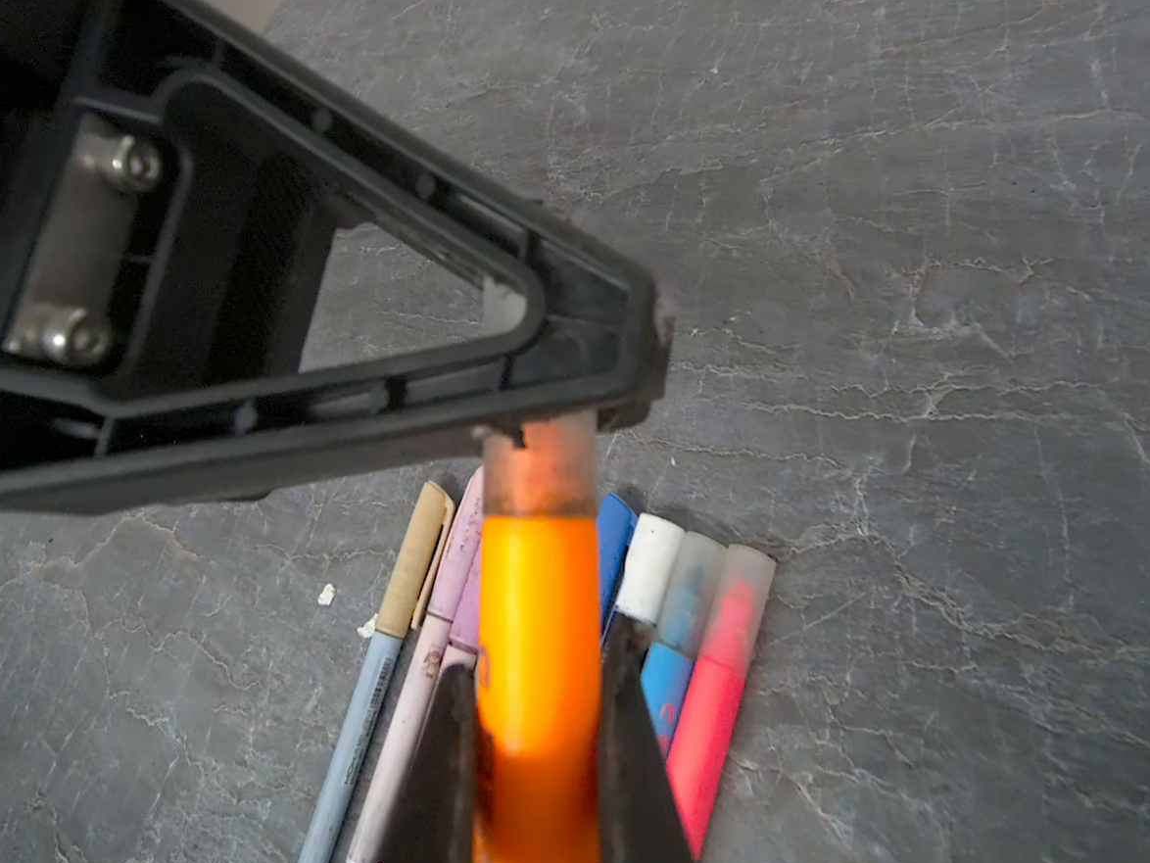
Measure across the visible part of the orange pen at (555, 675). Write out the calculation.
True size ≈ 1.5 cm
Edges: (476, 675), (599, 675)
Apparent size = 599 - 476 = 123 px
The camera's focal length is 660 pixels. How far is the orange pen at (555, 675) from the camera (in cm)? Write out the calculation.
Distance = focal length · true size / apparent size = 660 · 1.5 / 123 = 8.0 cm
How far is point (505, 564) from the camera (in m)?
0.083
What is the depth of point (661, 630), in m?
0.216
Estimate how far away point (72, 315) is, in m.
0.082
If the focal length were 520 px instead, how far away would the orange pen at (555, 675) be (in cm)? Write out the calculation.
Distance = focal length · true size / apparent size = 520 · 1.5 / 123 = 6.3 cm
